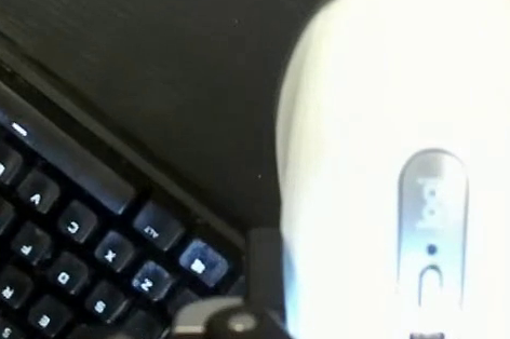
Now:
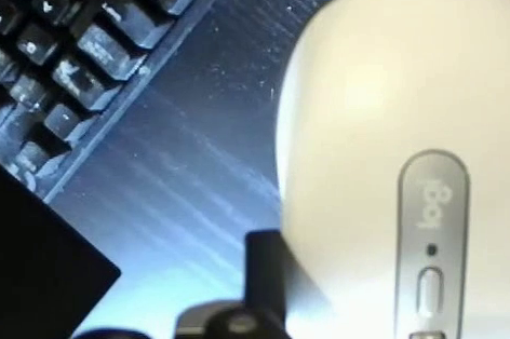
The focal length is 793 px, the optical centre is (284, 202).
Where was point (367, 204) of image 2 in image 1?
moved
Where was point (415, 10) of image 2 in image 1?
moved
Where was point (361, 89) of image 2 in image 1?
moved
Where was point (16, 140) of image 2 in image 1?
out of view
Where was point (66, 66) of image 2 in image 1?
out of view
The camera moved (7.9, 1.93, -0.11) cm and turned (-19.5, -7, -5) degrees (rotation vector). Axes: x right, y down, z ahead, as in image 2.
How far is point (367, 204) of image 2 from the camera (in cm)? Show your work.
In image 1: it moved, so can't triangulate
Depth ≈ 14.8 cm
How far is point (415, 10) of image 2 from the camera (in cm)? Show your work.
In image 1: it moved, so can't triangulate
Depth ≈ 14.7 cm
